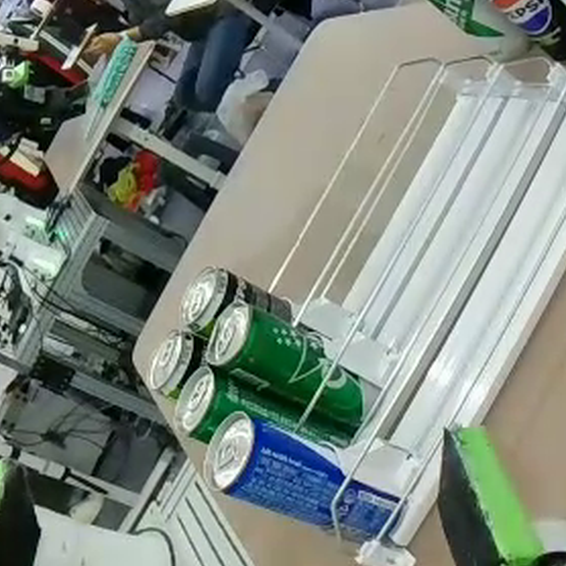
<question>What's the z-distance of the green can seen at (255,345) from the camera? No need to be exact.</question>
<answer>around 0.50 metres</answer>
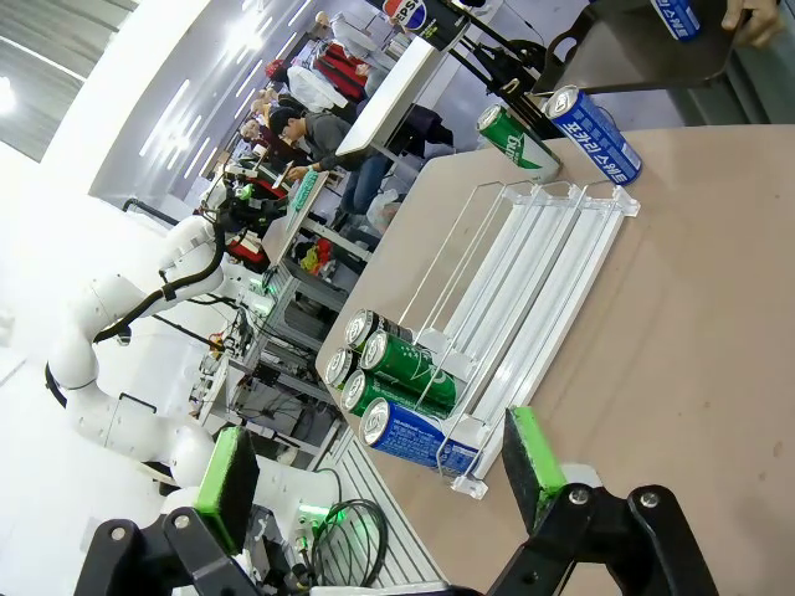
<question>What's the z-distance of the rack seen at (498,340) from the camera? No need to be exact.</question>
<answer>around 0.56 metres</answer>
